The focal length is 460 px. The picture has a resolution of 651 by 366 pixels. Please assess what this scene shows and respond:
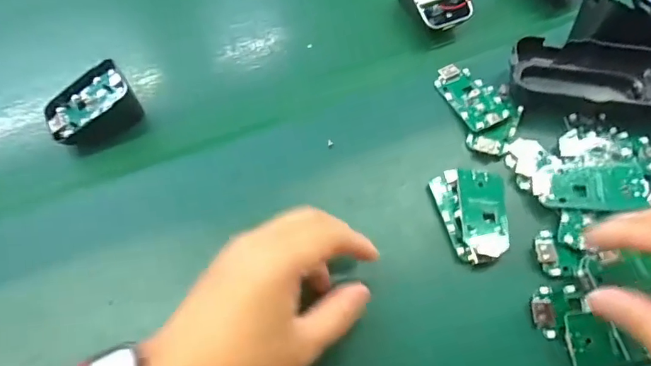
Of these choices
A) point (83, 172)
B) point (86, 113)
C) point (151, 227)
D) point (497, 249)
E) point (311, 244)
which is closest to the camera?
point (311, 244)

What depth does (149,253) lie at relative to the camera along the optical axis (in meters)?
0.663

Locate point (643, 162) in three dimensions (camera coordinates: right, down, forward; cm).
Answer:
(21.8, -1.4, 33.5)

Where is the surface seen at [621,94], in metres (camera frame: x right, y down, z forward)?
(0.223, -0.068, 0.366)

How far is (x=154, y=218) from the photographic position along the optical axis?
0.661 metres

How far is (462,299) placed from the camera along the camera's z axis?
34.5cm

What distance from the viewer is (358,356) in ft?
1.160

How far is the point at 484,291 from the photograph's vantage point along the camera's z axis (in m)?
0.338

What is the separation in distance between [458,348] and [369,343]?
64 millimetres

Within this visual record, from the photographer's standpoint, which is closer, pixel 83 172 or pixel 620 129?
pixel 620 129

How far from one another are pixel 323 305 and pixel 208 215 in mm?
509

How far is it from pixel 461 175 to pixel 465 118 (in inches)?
1.88

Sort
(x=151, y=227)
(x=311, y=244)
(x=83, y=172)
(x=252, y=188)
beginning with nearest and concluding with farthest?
(x=311, y=244) < (x=83, y=172) < (x=151, y=227) < (x=252, y=188)

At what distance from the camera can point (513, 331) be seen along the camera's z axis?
1.067ft

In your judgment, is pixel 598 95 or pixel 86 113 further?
pixel 598 95

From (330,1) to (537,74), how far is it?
0.447m

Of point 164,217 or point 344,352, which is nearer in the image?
point 344,352

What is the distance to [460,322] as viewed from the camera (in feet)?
1.124

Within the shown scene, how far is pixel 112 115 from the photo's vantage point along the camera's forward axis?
345mm

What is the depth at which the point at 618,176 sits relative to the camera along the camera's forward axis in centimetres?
31.0

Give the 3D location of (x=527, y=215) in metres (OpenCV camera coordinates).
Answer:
(0.137, 0.022, 0.326)

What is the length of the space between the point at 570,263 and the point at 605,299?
0.199 ft

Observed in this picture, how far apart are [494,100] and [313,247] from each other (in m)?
0.201
